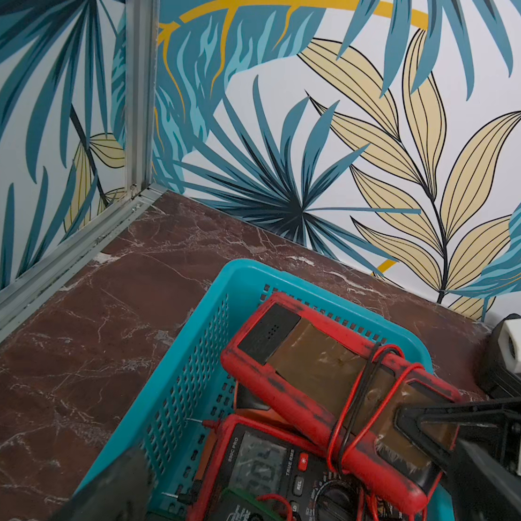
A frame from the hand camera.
1. Figure out the three-component gripper-frame offset to the red multimeter at column 399, row 481. (Unit: m)
About 0.063m right, 0.109m down and 0.062m forward.
2. can u tell if the teal basket at column 189, row 387 is left or right of gripper
That's left.
3. What is the forward (approach-axis) distance from the jaw tips to the teal basket at column 189, row 387 (m)?
About 0.163m, forward only.
